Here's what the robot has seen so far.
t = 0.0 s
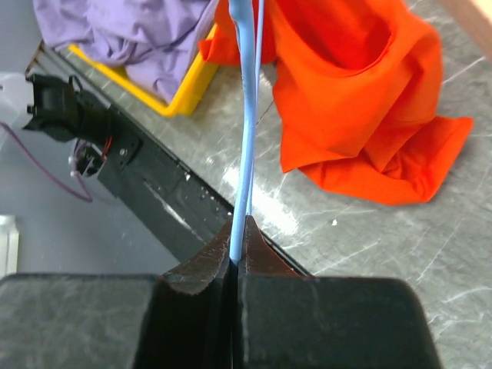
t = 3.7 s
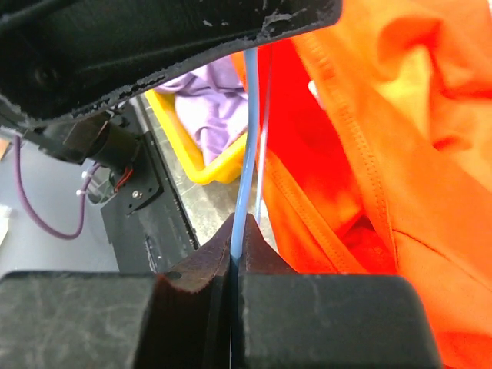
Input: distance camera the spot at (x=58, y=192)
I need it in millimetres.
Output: 538 mm
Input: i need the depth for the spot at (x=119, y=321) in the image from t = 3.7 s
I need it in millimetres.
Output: 31 mm
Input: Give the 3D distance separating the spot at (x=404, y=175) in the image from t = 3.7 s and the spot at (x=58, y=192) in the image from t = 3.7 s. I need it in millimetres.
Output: 570 mm
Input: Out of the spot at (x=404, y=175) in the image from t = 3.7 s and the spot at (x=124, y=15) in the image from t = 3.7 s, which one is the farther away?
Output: the spot at (x=404, y=175) in the image from t = 3.7 s
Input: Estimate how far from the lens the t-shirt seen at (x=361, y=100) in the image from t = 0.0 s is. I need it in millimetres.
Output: 238 mm
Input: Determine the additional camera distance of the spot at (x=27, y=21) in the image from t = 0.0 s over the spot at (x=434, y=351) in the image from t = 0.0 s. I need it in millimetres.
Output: 602 mm
